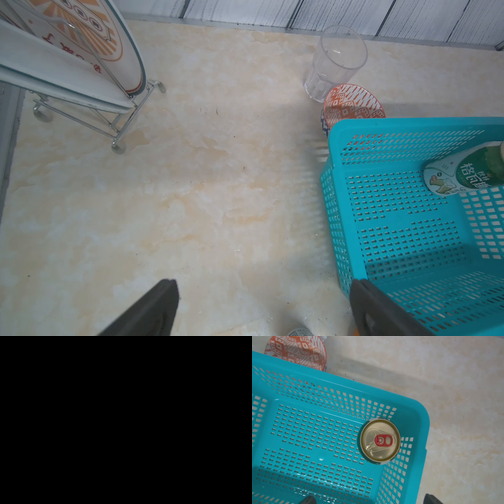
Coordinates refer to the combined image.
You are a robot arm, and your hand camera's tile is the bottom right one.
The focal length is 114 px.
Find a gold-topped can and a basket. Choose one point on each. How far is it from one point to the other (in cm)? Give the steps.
Gold-topped can: at (379, 441), depth ≈ 15.4 cm
Basket: at (419, 430), depth ≈ 17.1 cm
Gap in the image plane ≈ 6.3 cm
Depth gap = 17.1 − 15.4 = 1.7 cm
Distance = √(gap in the image plane² + depth gap²) = √(6.3² + 1.7²) = 6.5 cm
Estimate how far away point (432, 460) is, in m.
0.272
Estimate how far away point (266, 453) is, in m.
0.256
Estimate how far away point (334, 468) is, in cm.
25.9
